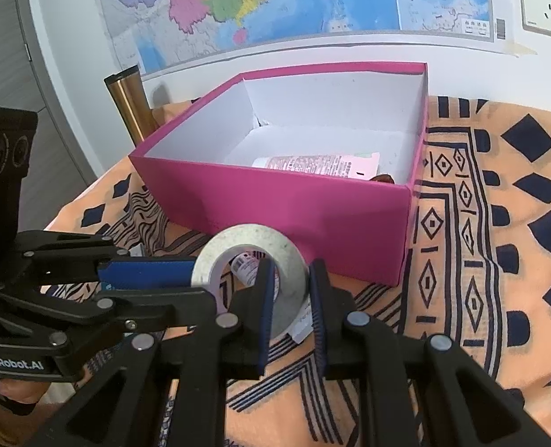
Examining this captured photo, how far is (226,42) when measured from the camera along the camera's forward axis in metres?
0.42

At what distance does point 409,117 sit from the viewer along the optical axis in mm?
316

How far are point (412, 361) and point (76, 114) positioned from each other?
5.275 feet

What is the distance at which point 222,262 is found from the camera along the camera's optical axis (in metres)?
0.14

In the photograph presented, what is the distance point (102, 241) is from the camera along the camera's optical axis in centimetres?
14.8

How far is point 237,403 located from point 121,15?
0.84 m

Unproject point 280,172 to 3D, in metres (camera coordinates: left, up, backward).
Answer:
(-0.003, 0.032, -0.169)

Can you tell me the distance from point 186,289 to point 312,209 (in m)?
0.10

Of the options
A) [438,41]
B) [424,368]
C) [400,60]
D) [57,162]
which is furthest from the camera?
[57,162]

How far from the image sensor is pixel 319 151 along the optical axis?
361 mm

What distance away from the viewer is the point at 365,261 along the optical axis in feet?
0.64

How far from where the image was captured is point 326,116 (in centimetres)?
38.5

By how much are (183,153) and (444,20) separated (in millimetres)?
394

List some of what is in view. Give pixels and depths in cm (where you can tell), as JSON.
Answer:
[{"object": "grey tape roll", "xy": [252, 276]}, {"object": "open pink box", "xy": [302, 208], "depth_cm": 18.4}, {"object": "white tube", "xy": [319, 164], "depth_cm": 27.4}]

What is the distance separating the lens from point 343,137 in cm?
36.9

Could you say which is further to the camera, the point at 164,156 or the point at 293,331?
the point at 164,156

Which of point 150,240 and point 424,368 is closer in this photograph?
point 424,368

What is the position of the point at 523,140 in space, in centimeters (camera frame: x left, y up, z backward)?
(-31.9, 9.8, -23.2)
